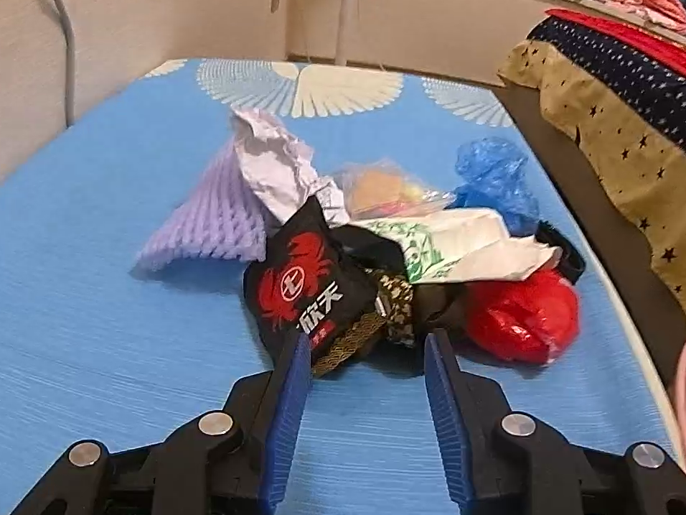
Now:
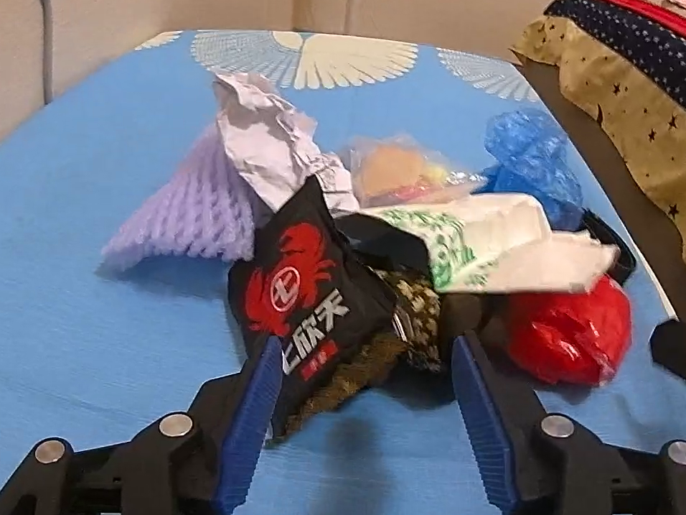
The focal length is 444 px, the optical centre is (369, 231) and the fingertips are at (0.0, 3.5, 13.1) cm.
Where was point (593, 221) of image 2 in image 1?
[548, 231]
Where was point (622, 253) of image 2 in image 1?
[570, 256]
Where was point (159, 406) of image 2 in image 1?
[180, 395]
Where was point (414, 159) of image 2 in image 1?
[395, 180]
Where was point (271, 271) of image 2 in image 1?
[281, 270]
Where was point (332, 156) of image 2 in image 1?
[328, 179]
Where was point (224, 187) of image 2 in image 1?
[240, 202]
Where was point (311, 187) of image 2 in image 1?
[312, 204]
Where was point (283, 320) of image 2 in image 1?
[292, 307]
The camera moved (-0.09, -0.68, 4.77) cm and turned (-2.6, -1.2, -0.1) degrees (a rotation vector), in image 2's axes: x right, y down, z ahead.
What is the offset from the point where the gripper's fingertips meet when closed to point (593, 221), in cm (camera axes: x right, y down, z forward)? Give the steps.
Match in image 1: (548, 231)
Lens distortion: too large to triangulate
Depth by eye ~ 23.0 cm
Right of the camera ~ 12.8 cm
Down from the camera ~ -0.5 cm
From the fingertips = (right, down, depth) - fingertips = (12.8, -0.5, 23.0) - (0.0, 3.5, 13.1) = (12.8, -4.0, 9.9) cm
Would the fingertips close on that exact spot? no
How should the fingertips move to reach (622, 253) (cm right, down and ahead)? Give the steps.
Match in image 1: (570, 256)
Lens distortion: too large to triangulate
Depth by eye ~ 21.2 cm
Right of the camera ~ 13.7 cm
Down from the camera ~ 1.2 cm
From the fingertips = (right, down, depth) - fingertips = (13.7, 1.2, 21.2) - (0.0, 3.5, 13.1) = (13.7, -2.3, 8.1) cm
Would the fingertips close on that exact spot? no
